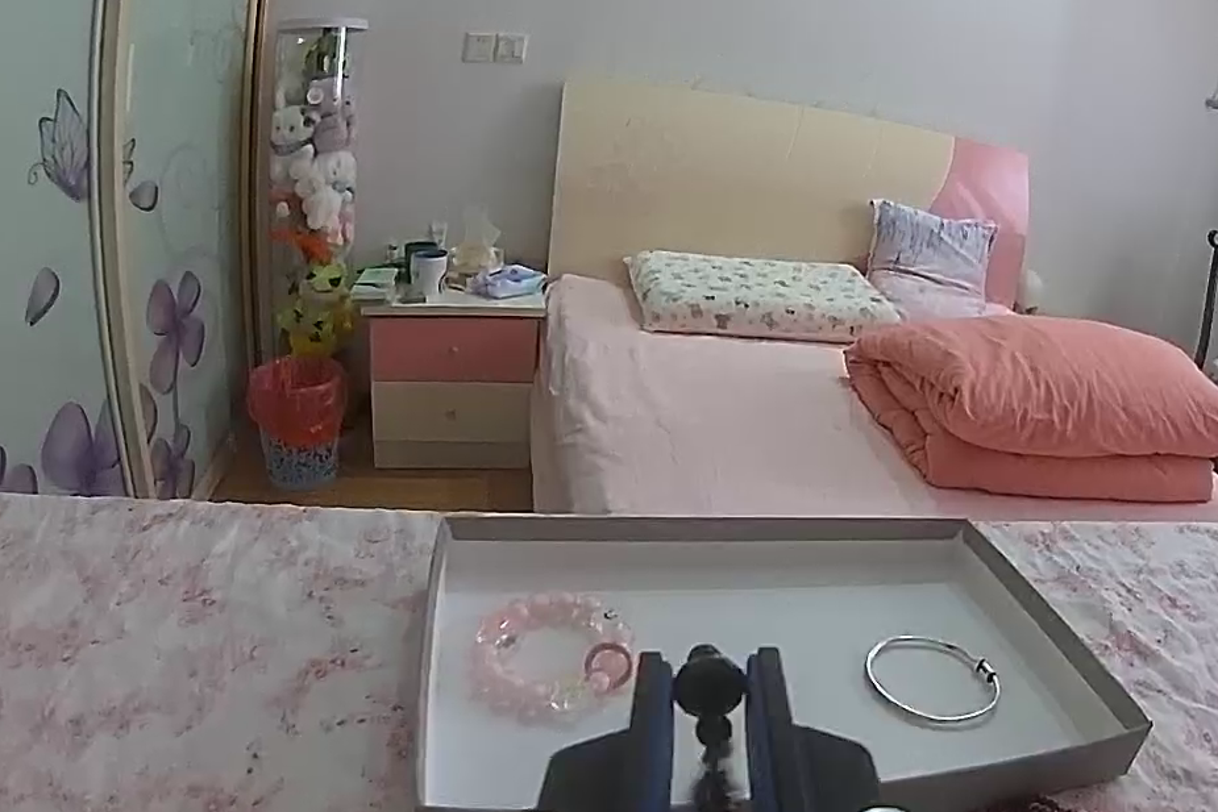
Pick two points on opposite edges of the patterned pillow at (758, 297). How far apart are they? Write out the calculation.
Real size ≈ 66.5 cm
Edges: (633, 289), (894, 307)
Size in pixels = √((894 − 633)² + (307 − 289)²) = 262 px
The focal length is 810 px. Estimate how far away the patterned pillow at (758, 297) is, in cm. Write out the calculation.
Distance = focal length × real size ÷ size in pixels = 810 × 66.5 ÷ 262 = 205.6 cm
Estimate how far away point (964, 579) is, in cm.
49.2
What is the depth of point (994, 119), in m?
2.32
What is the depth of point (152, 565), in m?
0.39
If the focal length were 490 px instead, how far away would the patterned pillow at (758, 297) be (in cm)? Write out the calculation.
Distance = focal length × real size ÷ size in pixels = 490 × 66.5 ÷ 262 = 124.4 cm
